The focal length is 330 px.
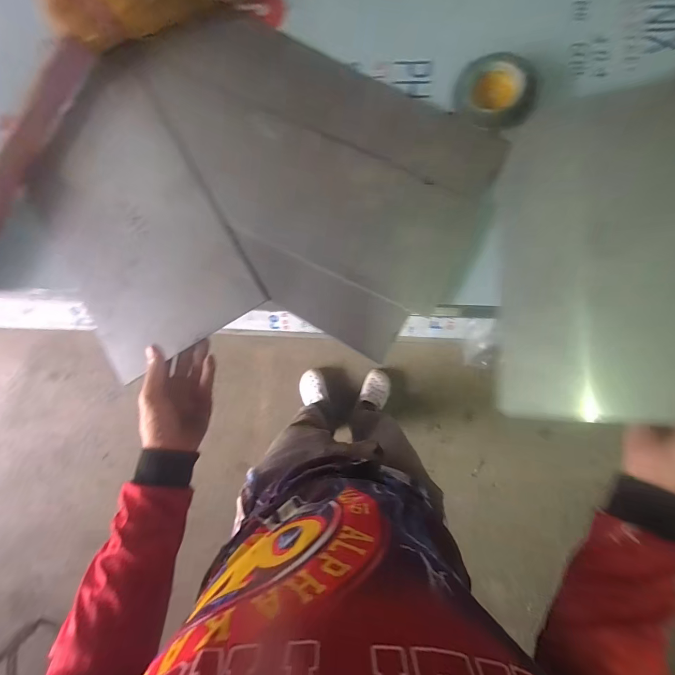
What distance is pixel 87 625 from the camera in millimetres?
312

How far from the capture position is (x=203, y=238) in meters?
0.430

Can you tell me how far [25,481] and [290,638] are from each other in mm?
1862

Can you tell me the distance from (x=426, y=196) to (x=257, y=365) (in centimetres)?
116.4

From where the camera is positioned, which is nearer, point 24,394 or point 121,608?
point 121,608

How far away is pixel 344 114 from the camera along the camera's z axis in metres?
0.423

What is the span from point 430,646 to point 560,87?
550 mm

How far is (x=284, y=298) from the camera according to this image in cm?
41.8

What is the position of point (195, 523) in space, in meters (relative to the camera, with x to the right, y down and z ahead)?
(-0.558, 0.734, 1.303)

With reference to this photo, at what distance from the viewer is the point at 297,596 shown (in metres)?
0.216

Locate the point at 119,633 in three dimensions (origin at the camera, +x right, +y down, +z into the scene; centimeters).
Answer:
(-20.8, 28.3, 31.6)

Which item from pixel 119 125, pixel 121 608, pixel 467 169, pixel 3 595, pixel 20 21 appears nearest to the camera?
pixel 121 608

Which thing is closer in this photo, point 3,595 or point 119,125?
point 119,125

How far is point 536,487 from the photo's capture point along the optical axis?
3.996 feet

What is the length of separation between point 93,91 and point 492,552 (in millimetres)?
1712

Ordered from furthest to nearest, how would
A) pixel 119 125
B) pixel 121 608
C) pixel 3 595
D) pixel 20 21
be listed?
pixel 3 595, pixel 20 21, pixel 119 125, pixel 121 608

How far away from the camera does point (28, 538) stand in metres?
1.414

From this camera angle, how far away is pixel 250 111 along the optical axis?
434 mm

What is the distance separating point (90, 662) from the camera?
0.980 ft

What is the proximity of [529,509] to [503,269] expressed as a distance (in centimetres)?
122.1

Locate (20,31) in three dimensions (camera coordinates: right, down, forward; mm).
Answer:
(-491, -474, 512)

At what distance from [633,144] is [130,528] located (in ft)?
2.187

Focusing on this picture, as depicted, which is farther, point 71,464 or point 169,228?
point 71,464
